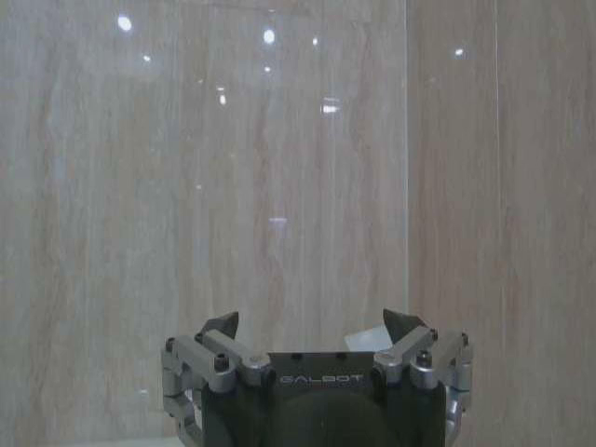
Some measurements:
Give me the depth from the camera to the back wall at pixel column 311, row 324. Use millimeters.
Looks like 573 millimeters.
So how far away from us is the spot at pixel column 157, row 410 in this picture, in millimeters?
I'd estimate 533 millimeters.
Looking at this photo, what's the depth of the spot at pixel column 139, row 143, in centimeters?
I'd estimate 56.7 centimeters.
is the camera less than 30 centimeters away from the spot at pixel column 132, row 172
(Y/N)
N.
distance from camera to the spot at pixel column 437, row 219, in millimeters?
Roughly 519 millimeters from the viewpoint.
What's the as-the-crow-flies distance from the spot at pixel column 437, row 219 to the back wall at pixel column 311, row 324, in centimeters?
26.8 centimeters
